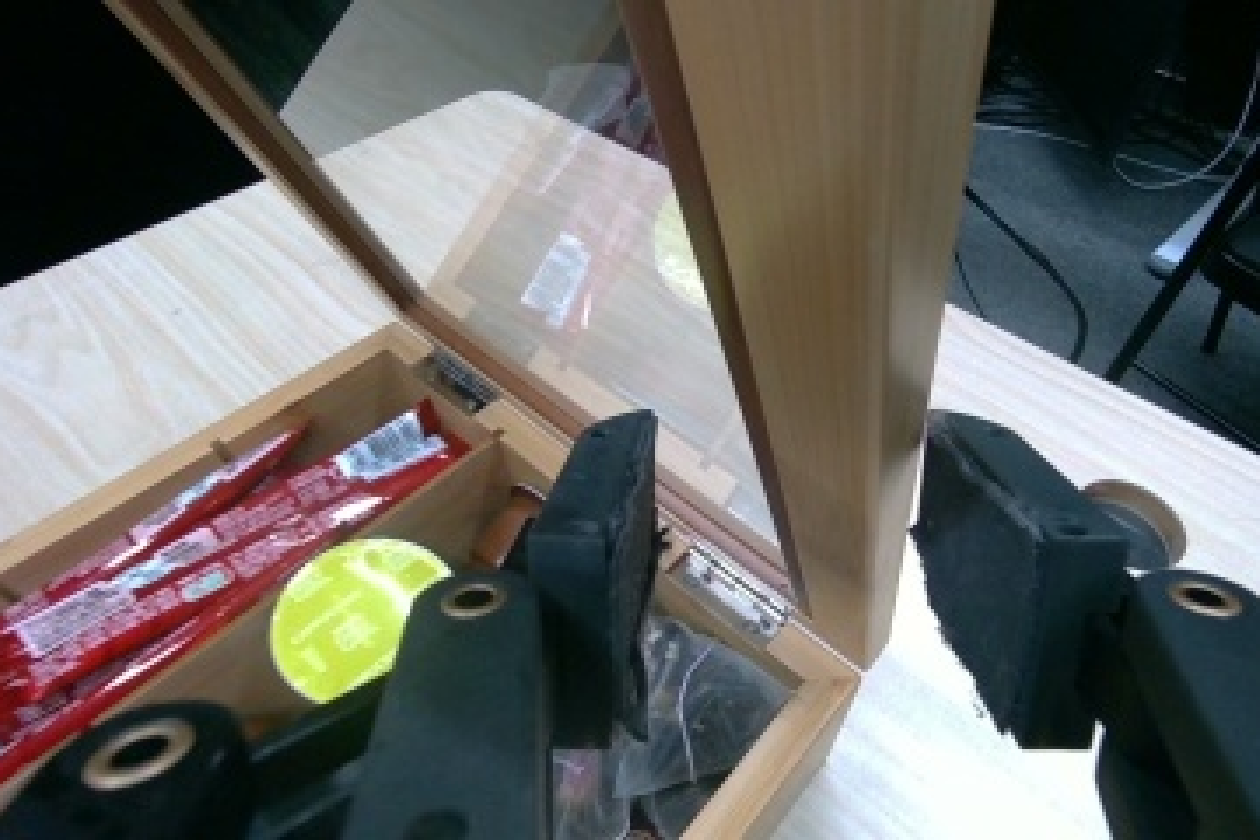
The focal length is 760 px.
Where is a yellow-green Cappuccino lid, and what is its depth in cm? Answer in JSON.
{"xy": [344, 600], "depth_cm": 22.7}
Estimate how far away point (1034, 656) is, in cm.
7.1
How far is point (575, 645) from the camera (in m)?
0.070
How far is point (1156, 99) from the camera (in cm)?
184.6
